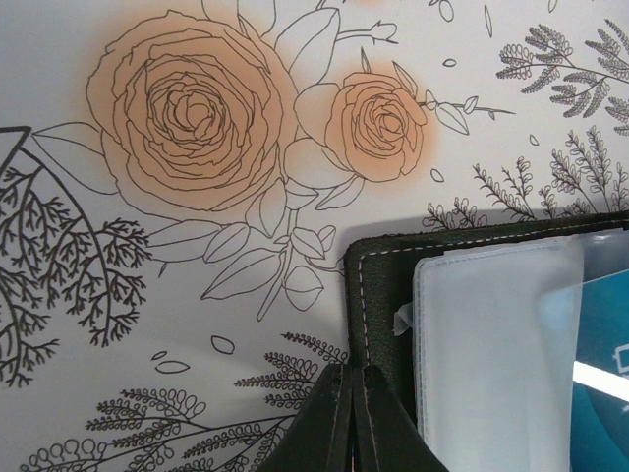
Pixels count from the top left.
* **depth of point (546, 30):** 12 cm
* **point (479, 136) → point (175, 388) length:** 10 cm
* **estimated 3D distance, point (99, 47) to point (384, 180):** 6 cm
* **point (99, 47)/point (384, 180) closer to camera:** point (99, 47)
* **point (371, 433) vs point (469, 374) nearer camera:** point (371, 433)
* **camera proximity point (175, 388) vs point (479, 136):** point (175, 388)
